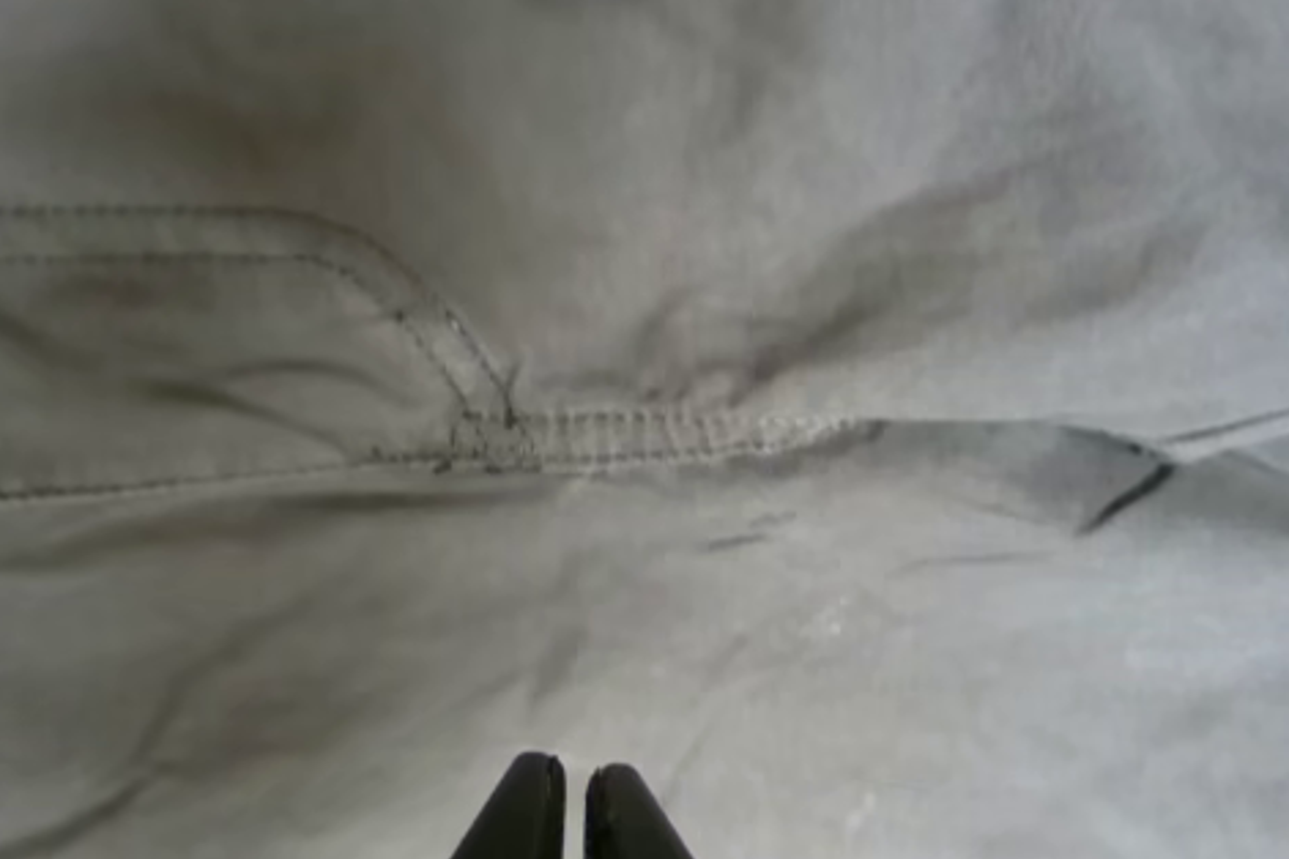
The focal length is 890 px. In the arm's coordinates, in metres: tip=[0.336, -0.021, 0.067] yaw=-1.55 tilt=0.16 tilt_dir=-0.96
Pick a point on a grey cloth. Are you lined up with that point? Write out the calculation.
Grey cloth: at (398, 387)
Going straight down, the gripper lands at: (522, 525)
Gap right in the picture ≈ -0.020 m
Gap up in the picture ≈ 0.026 m
Picture right, in the arm's axes = (cos(yaw), sin(yaw)) = (cos(-1.55), sin(-1.55)) = (0.021, -1.000)
Picture up, in the arm's axes = (-sin(yaw), cos(yaw)) = (1.000, 0.021)
Move = gap right · picture right + gap up · picture up = -0.020 · (0.021, -1.000) + 0.026 · (1.000, 0.021) = (0.026, 0.021) m
Goal = tip + move = (0.336, -0.021) + (0.026, 0.021) = (0.362, 0.000) m
Distance to move = √(0.026² + 0.021²) = 0.033 m
Lined up (within 0.02 m)? 0.033 ≥ 0.02, so no
